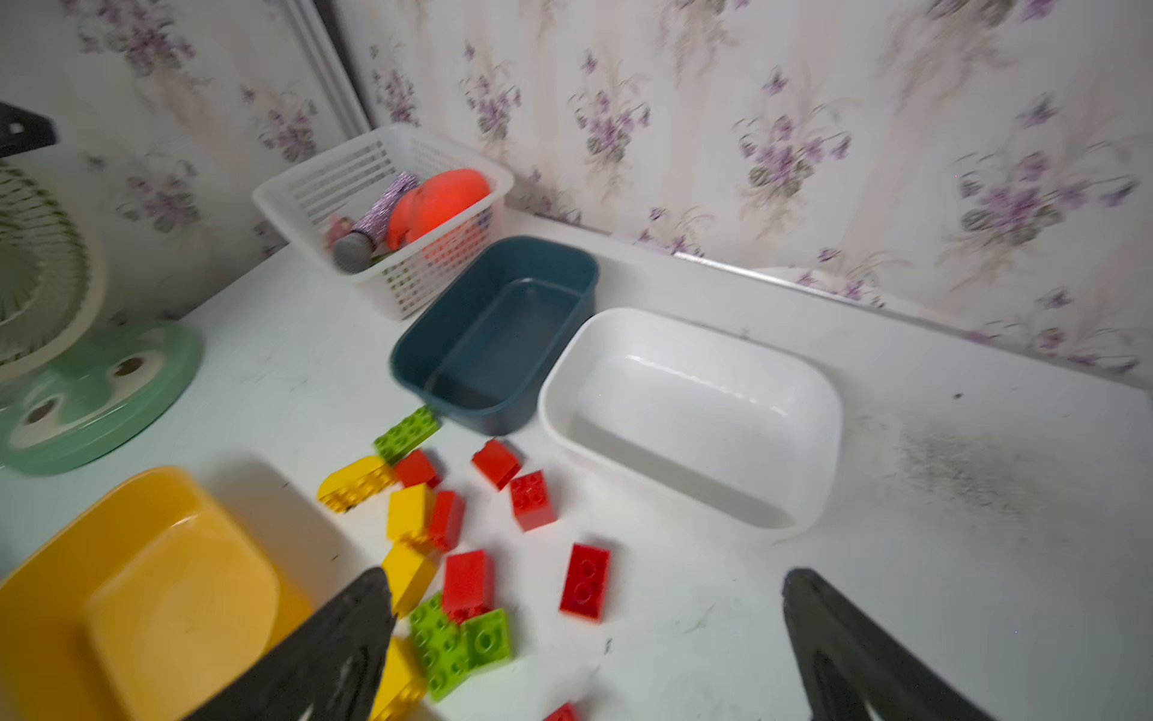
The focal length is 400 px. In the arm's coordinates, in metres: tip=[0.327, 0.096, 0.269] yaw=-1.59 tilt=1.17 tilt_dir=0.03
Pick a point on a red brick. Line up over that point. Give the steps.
Red brick: at (584, 581)
Spot straight below the gripper: (616, 683)
Error right in the picture ≈ -0.021 m
Error up in the picture ≈ 0.061 m
Picture right, in the arm's axes = (cos(yaw), sin(yaw)) = (cos(-1.59), sin(-1.59)) = (-0.019, -1.000)
Picture up, in the arm's axes = (-sin(yaw), cos(yaw)) = (1.000, -0.019)
Move = error right × picture right + error up × picture up = -0.021 × (-0.019, -1.000) + 0.061 × (1.000, -0.019) = (0.061, 0.020) m
New position = tip + move = (0.327, 0.096) + (0.061, 0.020) = (0.388, 0.116) m
Distance to move = √(0.061² + 0.020²) = 0.064 m
Lined up to begin with (within 0.02 m)? 0.064 ≥ 0.02, so no
